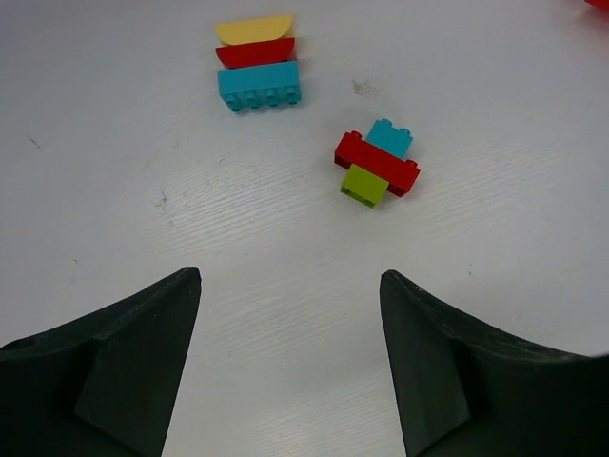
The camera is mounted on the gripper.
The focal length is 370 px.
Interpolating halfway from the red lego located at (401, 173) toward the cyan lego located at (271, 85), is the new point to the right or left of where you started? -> left
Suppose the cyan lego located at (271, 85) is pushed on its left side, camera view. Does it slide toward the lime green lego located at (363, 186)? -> yes
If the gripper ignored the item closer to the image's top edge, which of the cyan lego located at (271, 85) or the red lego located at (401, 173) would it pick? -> the red lego
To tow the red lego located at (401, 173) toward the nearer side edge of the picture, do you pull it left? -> no
